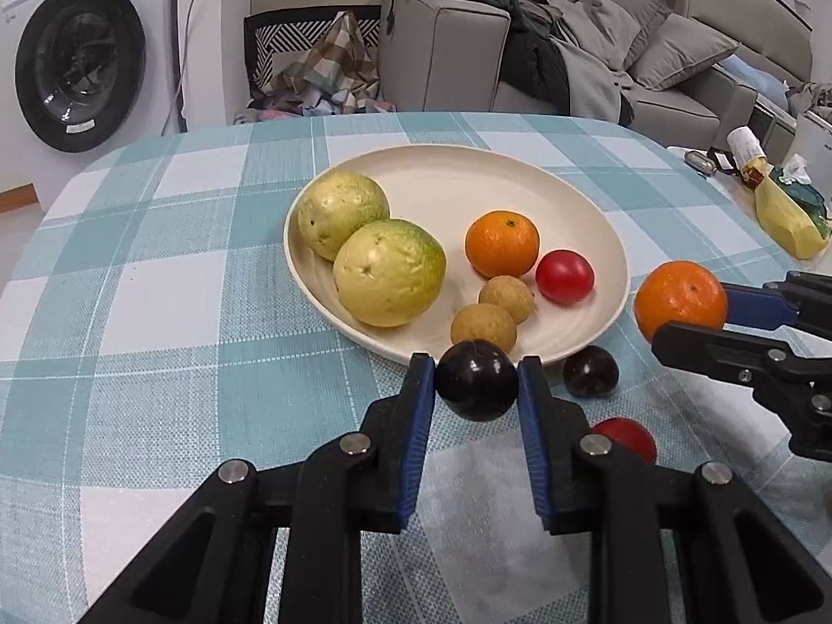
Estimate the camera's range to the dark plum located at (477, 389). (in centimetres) 11.3 cm
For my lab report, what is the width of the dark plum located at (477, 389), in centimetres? 2.6 cm
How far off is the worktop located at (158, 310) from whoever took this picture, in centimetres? 16.8 cm
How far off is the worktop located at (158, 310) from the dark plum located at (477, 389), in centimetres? 18.0 cm
